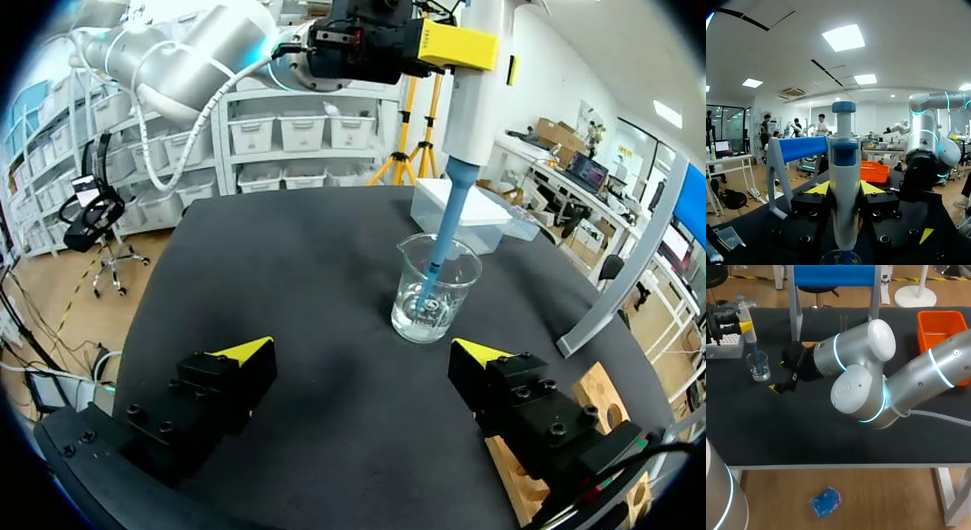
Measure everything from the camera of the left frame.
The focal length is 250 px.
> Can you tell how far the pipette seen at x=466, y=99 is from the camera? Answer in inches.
4.0
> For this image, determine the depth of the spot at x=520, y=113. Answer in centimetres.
193.9
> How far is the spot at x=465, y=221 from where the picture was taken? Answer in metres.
0.274
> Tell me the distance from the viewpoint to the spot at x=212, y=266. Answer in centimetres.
27.2
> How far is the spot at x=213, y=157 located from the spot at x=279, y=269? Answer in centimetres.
153.1
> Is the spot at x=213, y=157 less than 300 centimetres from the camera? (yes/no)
yes
